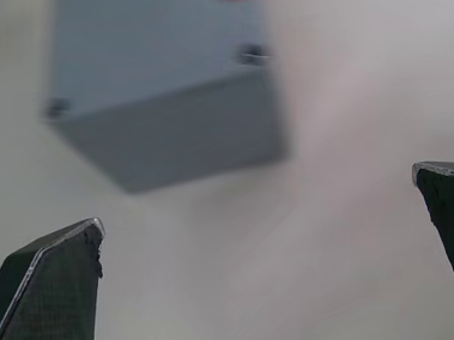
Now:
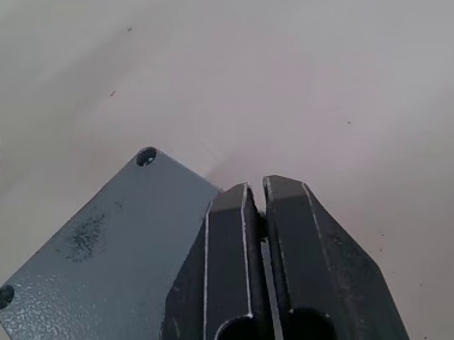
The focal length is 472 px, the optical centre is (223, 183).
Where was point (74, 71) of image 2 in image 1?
out of view
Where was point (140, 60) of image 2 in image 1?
out of view
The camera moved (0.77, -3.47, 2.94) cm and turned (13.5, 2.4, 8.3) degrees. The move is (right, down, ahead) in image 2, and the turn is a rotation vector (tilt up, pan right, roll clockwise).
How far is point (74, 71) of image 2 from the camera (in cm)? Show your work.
Same point in image 1: out of view, so can't triangulate
Estimated depth ≈ 29.2 cm
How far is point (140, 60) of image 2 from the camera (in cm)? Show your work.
Same point in image 1: out of view, so can't triangulate
Estimated depth ≈ 28.2 cm
